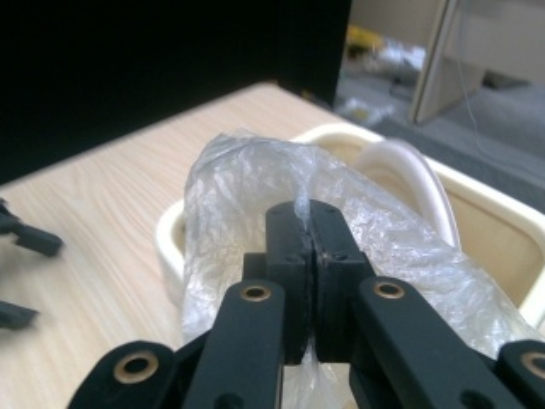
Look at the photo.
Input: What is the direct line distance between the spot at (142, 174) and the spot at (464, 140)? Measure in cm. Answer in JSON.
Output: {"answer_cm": 151.2}
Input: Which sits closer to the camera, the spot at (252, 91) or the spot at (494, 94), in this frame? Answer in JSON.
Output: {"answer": "spot at (252, 91)"}
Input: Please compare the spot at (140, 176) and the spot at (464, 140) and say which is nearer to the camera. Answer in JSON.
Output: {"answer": "spot at (140, 176)"}
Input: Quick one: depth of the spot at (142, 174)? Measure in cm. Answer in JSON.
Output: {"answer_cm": 44.9}
